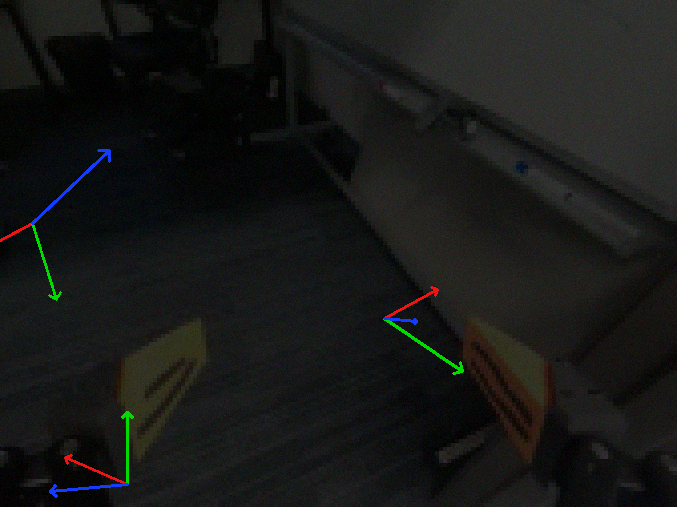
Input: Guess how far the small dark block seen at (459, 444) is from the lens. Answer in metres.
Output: 0.81 m
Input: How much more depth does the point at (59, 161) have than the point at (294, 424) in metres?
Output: 0.92 m
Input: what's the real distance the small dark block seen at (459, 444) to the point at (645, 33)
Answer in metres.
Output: 0.85 m
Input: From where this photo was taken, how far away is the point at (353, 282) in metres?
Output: 1.32 m
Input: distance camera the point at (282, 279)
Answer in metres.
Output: 1.31 m
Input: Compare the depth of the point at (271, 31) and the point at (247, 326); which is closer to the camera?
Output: the point at (247, 326)
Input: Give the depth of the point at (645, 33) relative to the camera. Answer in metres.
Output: 0.47 m
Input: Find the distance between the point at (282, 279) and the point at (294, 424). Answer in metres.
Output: 0.54 m
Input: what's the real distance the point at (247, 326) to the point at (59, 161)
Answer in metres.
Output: 1.64 m
